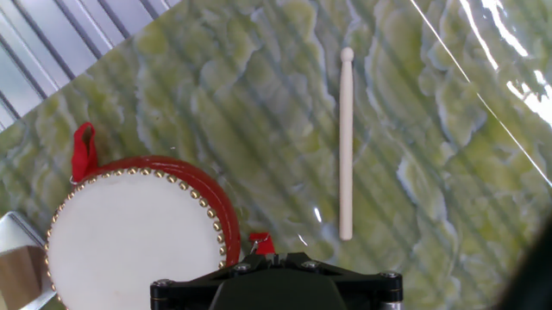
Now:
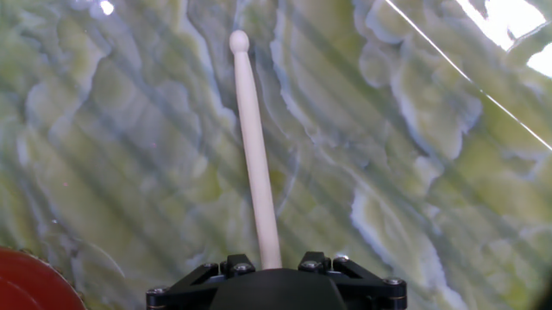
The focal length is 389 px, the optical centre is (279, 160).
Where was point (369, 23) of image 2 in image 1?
[429, 55]
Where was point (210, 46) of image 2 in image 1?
[326, 53]
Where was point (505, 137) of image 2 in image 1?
[496, 137]
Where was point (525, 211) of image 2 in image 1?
[499, 183]
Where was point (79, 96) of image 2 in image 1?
[237, 73]
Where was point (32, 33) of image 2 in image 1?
[209, 25]
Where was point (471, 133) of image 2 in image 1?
[477, 132]
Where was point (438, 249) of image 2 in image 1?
[445, 199]
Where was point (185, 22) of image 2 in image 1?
[313, 35]
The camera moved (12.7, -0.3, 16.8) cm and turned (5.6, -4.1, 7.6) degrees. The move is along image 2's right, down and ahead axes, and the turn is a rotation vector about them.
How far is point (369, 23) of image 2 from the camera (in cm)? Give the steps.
Same point in image 1: (429, 55)
Lens distortion: small
Corrected for the turn = (429, 55) rotated by (-5.6, 4.1, -7.6) degrees = (445, 72)
Parallax in x = 445 - 369 = 76 px
Pixels from centre = 445 - 279 = 166 px
Depth = (focal length * move right - pixels from centre * move ahead) / parallax = (389 * 12.7 - 166 * 16.8) / 76 = (4940.3 - 2788.8) / 76 = 2151.5 / 76 = 28.3 cm
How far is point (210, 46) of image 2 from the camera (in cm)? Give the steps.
Same point in image 1: (326, 53)
Lens distortion: small
Corrected for the turn = (326, 53) rotated by (-5.6, 4.1, -7.6) degrees = (341, 85)
Parallax in x = 341 - 210 = 131 px
Pixels from centre = 341 - 279 = 62 px
Depth = (focal length * move right - pixels from centre * move ahead) / parallax = (389 * 12.7 - 62 * 16.8) / 131 = (4940.3 - 1041.6) / 131 = 3898.7 / 131 = 29.8 cm
